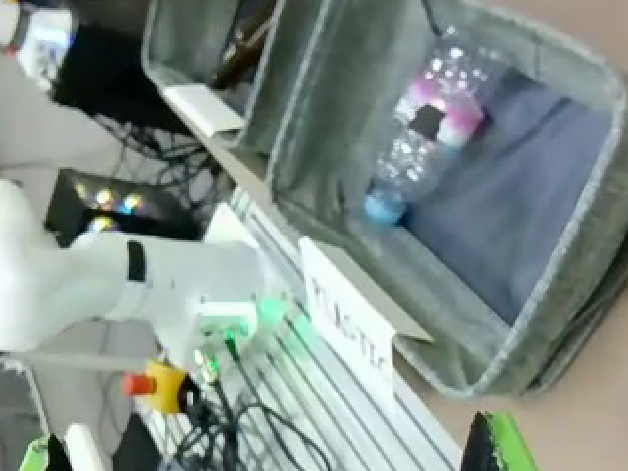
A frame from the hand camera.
Input: Estimate the camera's range to pixel <352, 390>.
Output: 32 in
Input: Estimate the camera's range to pixel <167, 334>.
Output: 38 in
Input: Estimate the camera's range to pixel <82, 20>.
Output: 67 in
Input: Estimate the camera's range to pixel <551, 454>.
Output: 18 in
